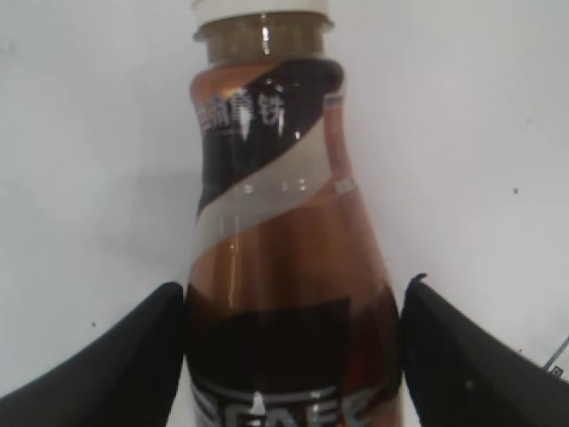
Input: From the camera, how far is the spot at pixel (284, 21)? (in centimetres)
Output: 9.2 cm
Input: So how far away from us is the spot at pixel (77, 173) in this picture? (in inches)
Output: 5.1 in
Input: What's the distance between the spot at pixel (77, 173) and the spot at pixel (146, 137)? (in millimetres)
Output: 22 mm
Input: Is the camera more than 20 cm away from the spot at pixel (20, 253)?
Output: nope
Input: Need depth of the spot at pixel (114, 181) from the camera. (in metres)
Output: 0.131 m
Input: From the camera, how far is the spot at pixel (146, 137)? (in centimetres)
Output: 12.9 cm
